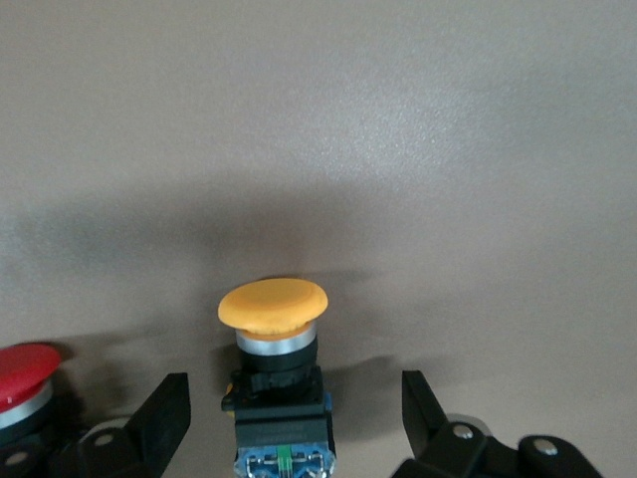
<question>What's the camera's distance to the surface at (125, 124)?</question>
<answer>14.6 centimeters</answer>
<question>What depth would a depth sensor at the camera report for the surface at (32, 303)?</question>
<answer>15.5 centimeters</answer>
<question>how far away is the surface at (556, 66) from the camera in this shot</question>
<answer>14.8 centimeters</answer>
